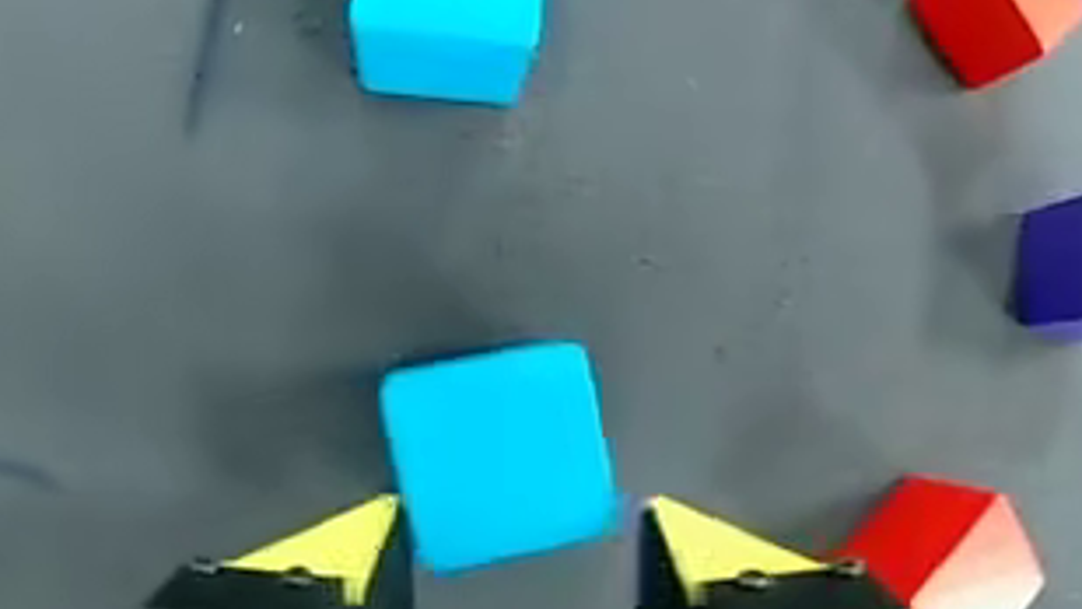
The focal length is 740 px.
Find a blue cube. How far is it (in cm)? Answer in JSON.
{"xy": [498, 442], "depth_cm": 10.3}
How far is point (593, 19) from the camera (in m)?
0.147
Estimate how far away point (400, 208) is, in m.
0.136
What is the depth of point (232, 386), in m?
0.126
